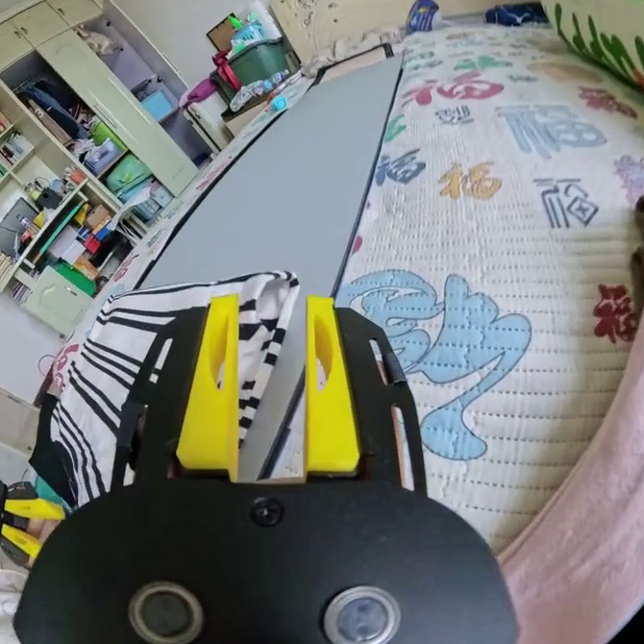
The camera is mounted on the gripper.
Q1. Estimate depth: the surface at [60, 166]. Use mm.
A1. approximately 1890 millimeters

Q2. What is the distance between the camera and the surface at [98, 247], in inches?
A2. approximately 100.9 inches

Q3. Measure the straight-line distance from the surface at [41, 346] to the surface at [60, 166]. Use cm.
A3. approximately 240.5 centimeters

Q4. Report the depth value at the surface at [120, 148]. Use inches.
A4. approximately 88.9 inches

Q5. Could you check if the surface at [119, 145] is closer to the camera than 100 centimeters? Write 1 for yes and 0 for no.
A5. 0

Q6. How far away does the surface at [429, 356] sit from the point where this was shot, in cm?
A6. approximately 27.5 centimeters

